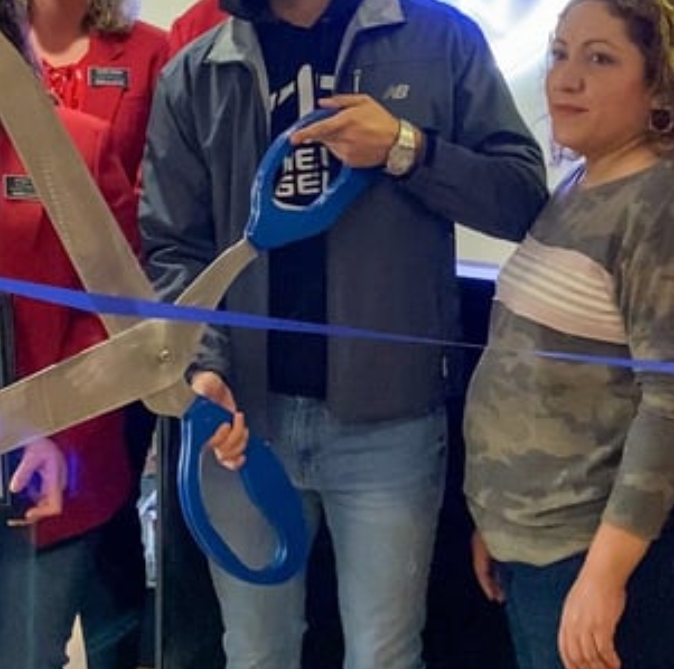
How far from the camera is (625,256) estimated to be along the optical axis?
1617 millimetres

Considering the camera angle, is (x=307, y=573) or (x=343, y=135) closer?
(x=343, y=135)

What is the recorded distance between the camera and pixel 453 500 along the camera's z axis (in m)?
2.16

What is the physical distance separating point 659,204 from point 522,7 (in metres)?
2.91

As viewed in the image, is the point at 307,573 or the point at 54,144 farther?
the point at 307,573

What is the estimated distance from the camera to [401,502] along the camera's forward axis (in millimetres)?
1853

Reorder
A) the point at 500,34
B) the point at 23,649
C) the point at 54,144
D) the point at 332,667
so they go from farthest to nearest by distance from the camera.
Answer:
1. the point at 500,34
2. the point at 332,667
3. the point at 23,649
4. the point at 54,144

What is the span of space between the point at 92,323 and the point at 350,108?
0.42 meters

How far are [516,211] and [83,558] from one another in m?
0.73

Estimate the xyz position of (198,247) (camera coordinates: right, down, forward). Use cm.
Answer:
(-19, -12, 191)

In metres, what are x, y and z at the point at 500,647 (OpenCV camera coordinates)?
(0.25, 0.48, 2.22)

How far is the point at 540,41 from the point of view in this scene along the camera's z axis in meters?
4.38

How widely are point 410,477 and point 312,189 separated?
39 cm

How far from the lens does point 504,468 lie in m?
1.71

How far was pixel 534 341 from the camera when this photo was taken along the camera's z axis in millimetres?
1690

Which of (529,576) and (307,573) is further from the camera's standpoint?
(307,573)

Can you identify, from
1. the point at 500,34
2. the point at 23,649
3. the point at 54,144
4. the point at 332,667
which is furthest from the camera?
the point at 500,34

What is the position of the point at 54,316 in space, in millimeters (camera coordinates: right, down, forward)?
(-357, -23, 1797)

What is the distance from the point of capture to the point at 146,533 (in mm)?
3029

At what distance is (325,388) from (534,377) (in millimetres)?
290

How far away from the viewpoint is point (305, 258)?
1.85m

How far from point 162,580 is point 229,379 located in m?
0.54

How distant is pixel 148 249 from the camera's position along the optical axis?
1.93 metres
